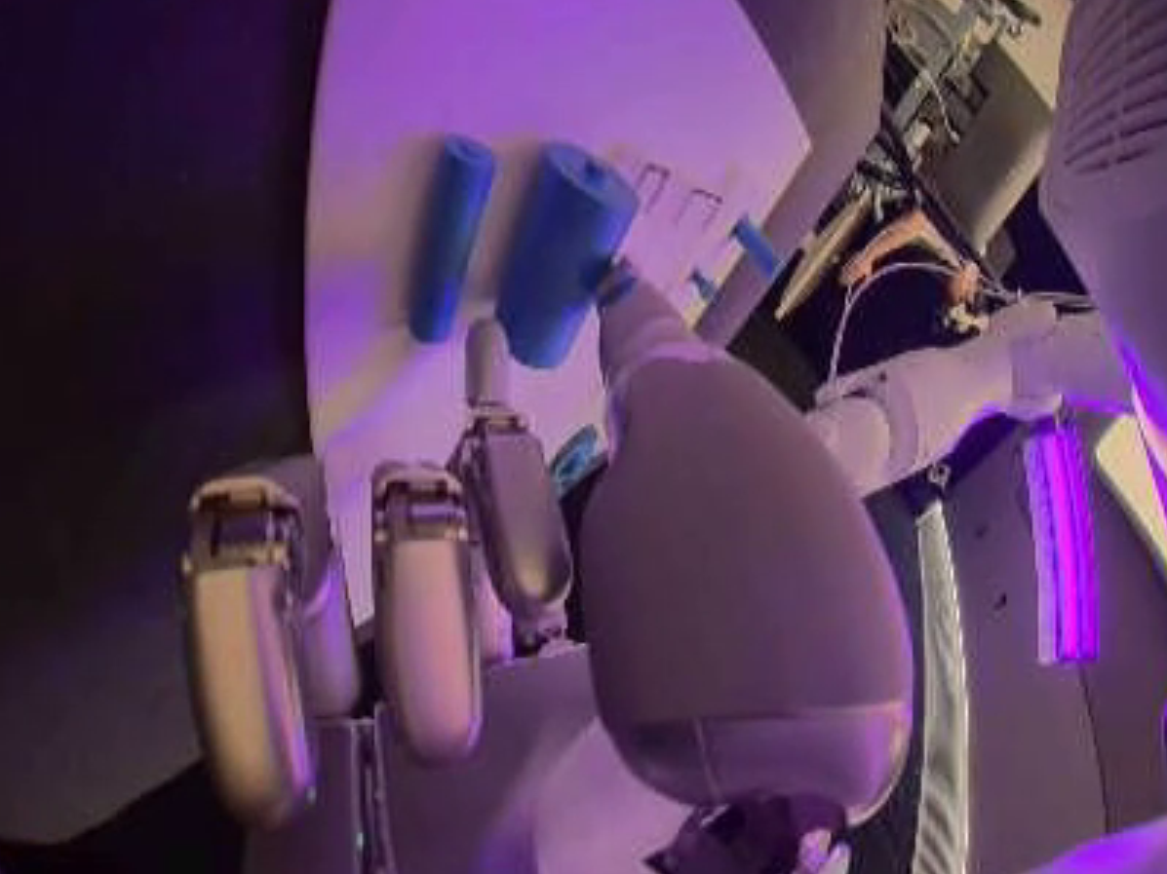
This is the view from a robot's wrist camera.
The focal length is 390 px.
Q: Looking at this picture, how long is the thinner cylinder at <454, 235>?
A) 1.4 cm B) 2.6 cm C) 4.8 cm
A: C) 4.8 cm
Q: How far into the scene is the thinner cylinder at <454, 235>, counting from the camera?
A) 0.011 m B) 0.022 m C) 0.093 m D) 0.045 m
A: C) 0.093 m
